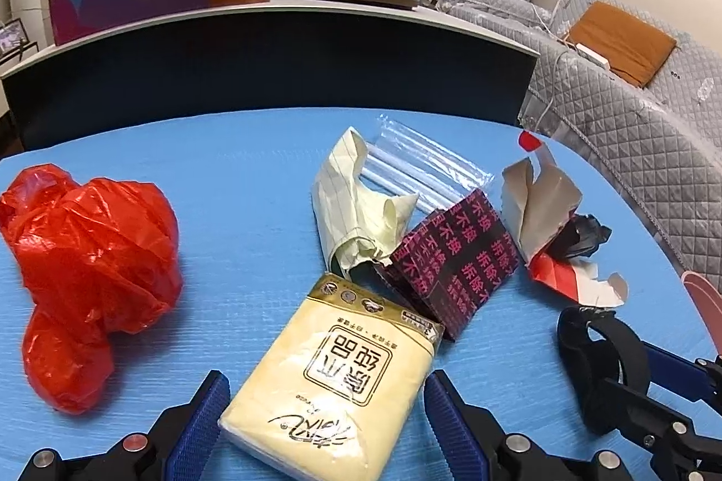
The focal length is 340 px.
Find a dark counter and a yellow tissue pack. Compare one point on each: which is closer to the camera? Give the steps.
Dark counter: at (272, 63), depth ~ 25.6 cm
Yellow tissue pack: at (333, 396), depth ~ 10.1 cm
Compare the depths: 10.1 < 25.6
Closer: yellow tissue pack
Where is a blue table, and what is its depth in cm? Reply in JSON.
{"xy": [238, 187], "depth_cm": 20.4}
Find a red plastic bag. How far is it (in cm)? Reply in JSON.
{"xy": [88, 269], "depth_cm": 8.9}
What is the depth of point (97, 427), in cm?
10.8
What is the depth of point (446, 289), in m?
0.14
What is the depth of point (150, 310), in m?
0.12
